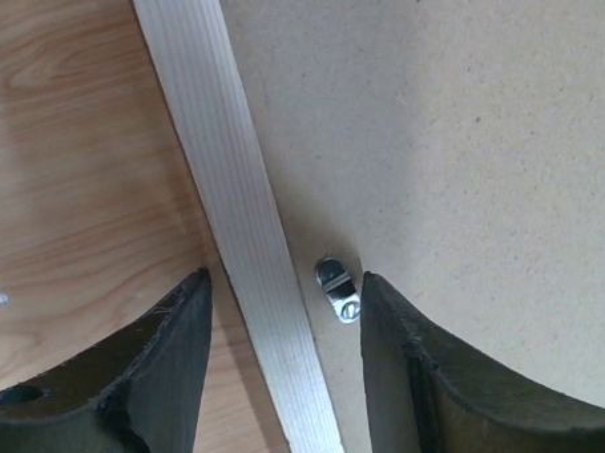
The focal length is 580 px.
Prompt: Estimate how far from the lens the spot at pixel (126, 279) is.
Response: About 0.145 meters

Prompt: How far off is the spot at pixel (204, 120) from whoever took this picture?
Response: About 0.130 meters

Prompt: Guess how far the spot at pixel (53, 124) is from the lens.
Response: About 0.123 meters

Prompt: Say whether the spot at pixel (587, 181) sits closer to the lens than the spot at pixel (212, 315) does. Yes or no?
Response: No

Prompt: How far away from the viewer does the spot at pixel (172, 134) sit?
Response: About 0.132 meters

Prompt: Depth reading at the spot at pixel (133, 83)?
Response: About 0.124 meters

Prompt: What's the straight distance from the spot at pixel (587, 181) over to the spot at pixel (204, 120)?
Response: About 0.116 meters

